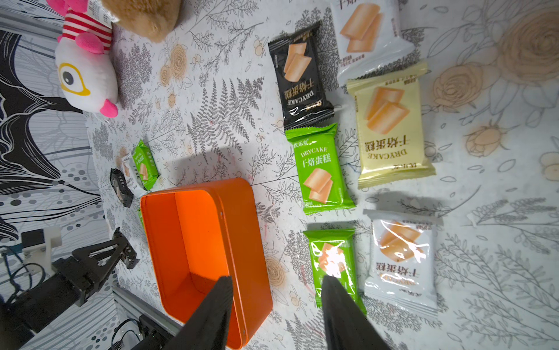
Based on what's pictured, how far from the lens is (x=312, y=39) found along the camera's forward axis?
172mm

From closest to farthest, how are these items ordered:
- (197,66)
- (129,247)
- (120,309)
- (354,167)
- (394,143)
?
(394,143)
(354,167)
(197,66)
(129,247)
(120,309)

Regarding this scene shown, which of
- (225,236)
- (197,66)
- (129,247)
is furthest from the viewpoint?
(129,247)

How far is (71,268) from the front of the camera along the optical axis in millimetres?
324

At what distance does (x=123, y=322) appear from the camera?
61.0cm

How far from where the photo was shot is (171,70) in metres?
0.30

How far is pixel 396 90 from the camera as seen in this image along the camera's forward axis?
0.14 m

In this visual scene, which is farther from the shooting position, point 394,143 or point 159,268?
point 159,268

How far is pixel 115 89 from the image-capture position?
0.39m

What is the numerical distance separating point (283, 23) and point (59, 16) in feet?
2.43

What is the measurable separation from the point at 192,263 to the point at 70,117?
593 millimetres

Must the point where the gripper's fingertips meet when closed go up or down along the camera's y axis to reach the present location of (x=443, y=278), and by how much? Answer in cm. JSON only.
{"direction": "down", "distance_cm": 2.7}

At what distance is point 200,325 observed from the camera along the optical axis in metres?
0.06

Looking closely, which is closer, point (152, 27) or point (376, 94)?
point (376, 94)

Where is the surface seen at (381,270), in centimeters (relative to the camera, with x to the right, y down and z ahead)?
(9.0, 7.6, 16.7)

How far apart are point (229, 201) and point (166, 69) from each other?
241 mm

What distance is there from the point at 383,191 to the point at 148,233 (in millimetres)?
333

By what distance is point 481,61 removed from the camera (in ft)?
0.42

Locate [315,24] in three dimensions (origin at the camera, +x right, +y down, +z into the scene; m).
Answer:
(0.035, -0.127, 0.177)

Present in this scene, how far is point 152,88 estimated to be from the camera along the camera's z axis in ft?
1.12

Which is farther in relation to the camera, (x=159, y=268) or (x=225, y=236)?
(x=159, y=268)

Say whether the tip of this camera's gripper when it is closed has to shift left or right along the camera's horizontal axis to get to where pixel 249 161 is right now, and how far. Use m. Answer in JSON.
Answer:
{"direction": "left", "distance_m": 0.035}

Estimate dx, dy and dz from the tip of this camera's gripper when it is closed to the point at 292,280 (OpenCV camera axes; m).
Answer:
(0.018, 0.070, 0.146)

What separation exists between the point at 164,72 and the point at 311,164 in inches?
11.29

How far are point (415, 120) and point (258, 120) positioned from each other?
0.504 feet

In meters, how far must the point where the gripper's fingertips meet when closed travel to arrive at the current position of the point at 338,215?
0.12

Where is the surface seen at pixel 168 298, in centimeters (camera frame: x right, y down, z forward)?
(-17.9, 19.0, 32.3)
